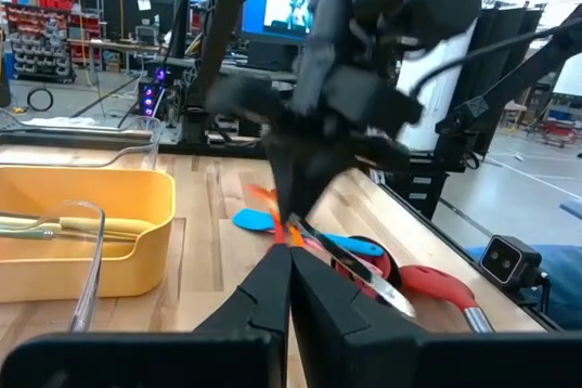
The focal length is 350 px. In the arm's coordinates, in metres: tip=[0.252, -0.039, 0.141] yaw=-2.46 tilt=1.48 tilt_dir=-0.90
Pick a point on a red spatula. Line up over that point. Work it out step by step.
Red spatula: pixel (425, 280)
Spot straight below the gripper: below the image
Error right in the image ≈ 0.187 m
Error up in the image ≈ 0.207 m
Image right, in the arm's axes = (cos(yaw), sin(yaw)) = (cos(-2.46), sin(-2.46)) = (-0.777, -0.630)
Image up, in the arm's axes = (-sin(yaw), cos(yaw)) = (0.630, -0.777)
Move = error right × image right + error up × image up = 0.187 × (-0.777, -0.630) + 0.207 × (0.630, -0.777) = (-0.015, -0.279) m
New position = tip + move = (0.252, -0.039) + (-0.015, -0.279) = (0.237, -0.318) m
Length of the move = √((-0.015)² + (-0.279)²) = 0.279 m
Lined up already (within 0.02 m)? 0.279 ≥ 0.02, so no
